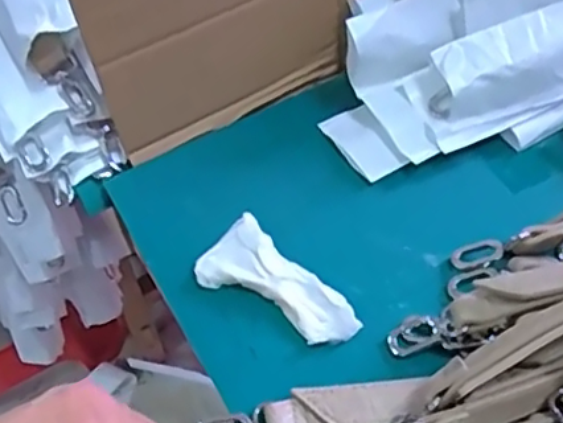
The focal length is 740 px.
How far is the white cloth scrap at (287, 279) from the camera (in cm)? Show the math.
Edges: (224, 233), (345, 341)
Real span: about 9.0 cm
Span in the image = sqrt((345 - 224)^2 + (341 - 233)^2) = 162 px
Distance from the camera = focal length * real span / span in the image = 740 * 9.0 / 162 = 41.1 cm
